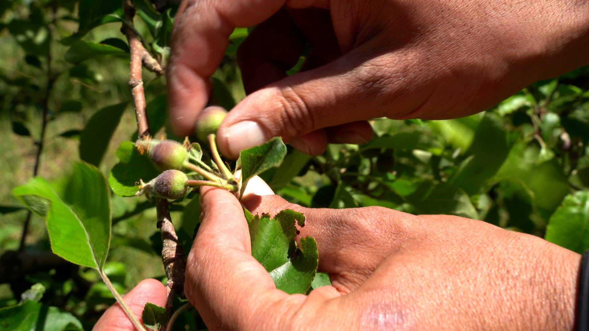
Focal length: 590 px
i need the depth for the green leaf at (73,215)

The distance from the camera to the green leaf at (73,215) is 232 millimeters.

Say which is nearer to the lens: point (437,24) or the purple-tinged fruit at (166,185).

For point (437,24) versus the purple-tinged fruit at (166,185), closer to the camera is the purple-tinged fruit at (166,185).

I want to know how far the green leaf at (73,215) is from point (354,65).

The distance from the green leaf at (73,215) to point (354,65) is 146 millimeters.

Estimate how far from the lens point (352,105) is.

The distance between the lens and point (352,105) is 296 millimeters.

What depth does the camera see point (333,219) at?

The estimated depth of point (333,219) from the camera is 246 millimeters.

